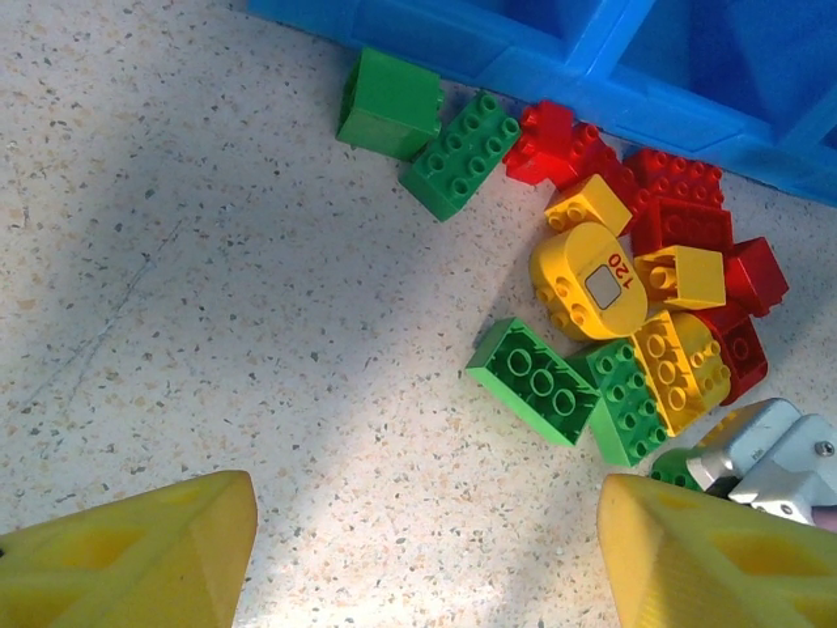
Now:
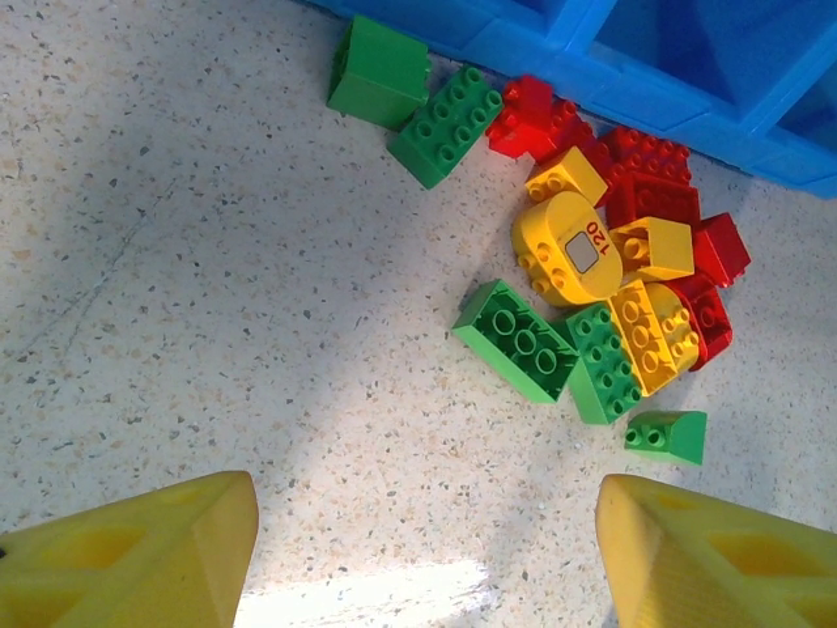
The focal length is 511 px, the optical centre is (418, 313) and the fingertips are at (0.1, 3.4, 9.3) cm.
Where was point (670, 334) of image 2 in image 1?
[698, 368]
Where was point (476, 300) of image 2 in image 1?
[491, 337]
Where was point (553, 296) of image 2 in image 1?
[573, 331]
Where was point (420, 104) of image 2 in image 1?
[432, 136]
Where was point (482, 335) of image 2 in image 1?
[495, 377]
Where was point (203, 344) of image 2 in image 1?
[207, 390]
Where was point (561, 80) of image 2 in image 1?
[582, 104]
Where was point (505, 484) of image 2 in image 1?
[520, 529]
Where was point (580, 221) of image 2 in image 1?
[601, 254]
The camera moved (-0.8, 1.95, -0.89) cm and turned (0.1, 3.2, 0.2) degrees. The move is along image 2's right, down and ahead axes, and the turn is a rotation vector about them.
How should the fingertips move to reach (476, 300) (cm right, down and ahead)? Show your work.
Match in image 1: (491, 337)
Lens distortion: small
Corrected for the turn = (491, 337) rotated by (-0.1, -3.2, -0.2) degrees = (462, 338)
Shift in y = 338 − 300 = 38 px
Pixels from centre = 338 − 313 = 25 px
Depth = (focal length × move down − pixels from centre × move ahead) ÷ shift = (511 × 1.95 − 25 × (-0.89)) ÷ 38 = (996.45 − (-22.25)) ÷ 38 = 1018.7 ÷ 38 = 26.8 cm
Right of the camera = (x − centre x) × depth ÷ focal length = (476 − 418) × 26.8 ÷ 511 = 3.0 cm
Down from the camera = (y − centre y) × depth ÷ focal length = (300 − 313) × 26.8 ÷ 511 = -0.7 cm
From the fingertips = (right, down, depth) − fingertips = (3.0, -0.7, 26.8) − (0.1, 3.4, 9.3) = (2.9, -4.1, 17.5) cm
Is that point where the fingertips would close? no
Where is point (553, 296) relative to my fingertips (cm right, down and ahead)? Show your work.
Match in image 1: (573, 331)
Lens distortion: small
Corrected for the turn = (573, 331) rotated by (-0.1, -3.2, -0.2) degrees = (542, 331)
Shift in y = 331 − 296 = 35 px
Pixels from centre = 331 − 313 = 18 px
Depth = (focal length × move down − pixels from centre × move ahead) ÷ shift = (511 × 1.95 − 18 × (-0.89)) ÷ 35 = (996.45 − (-16.02)) ÷ 35 = 1012.47 ÷ 35 = 28.9 cm
Right of the camera = (x − centre x) × depth ÷ focal length = (553 − 418) × 28.9 ÷ 511 = 7.6 cm
Down from the camera = (y − centre y) × depth ÷ focal length = (296 − 313) × 28.9 ÷ 511 = -1.0 cm
From the fingertips = (right, down, depth) − fingertips = (7.6, -1.0, 28.9) − (0.1, 3.4, 9.3) = (7.5, -4.4, 19.6) cm
Is that point where the fingertips would close? no
